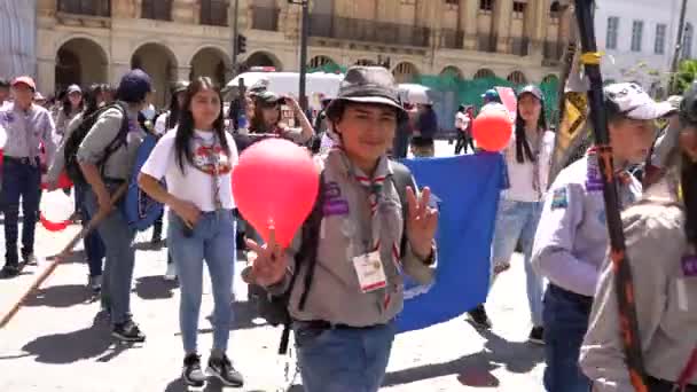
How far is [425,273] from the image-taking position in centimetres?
296

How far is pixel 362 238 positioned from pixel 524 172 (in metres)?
3.71

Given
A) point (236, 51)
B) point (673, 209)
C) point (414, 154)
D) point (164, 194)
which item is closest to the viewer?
point (673, 209)

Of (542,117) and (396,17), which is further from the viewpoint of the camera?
(396,17)

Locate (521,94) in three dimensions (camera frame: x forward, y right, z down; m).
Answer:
(6.32, 1.36, -0.80)

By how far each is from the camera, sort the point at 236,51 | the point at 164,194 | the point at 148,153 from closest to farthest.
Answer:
1. the point at 164,194
2. the point at 148,153
3. the point at 236,51

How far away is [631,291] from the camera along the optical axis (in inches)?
75.3

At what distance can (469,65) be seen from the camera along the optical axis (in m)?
45.2

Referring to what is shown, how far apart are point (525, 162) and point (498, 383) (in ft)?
6.13

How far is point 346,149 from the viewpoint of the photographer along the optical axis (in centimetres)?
285

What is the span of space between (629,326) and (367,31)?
134ft

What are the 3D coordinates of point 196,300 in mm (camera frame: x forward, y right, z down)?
(4770, -902, 623)

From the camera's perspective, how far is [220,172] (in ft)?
15.8

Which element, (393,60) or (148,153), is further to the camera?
(393,60)

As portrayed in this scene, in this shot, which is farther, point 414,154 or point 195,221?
point 414,154

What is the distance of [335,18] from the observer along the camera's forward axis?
133 ft

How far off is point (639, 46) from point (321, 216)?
170 ft

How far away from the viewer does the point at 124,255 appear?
573cm

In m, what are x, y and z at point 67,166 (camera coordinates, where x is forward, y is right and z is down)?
(6.07, -2.13, -0.22)

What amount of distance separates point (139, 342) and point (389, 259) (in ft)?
11.4

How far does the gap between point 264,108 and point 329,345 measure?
14.3 ft

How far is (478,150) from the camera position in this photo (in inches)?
229

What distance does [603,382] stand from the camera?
6.68 feet
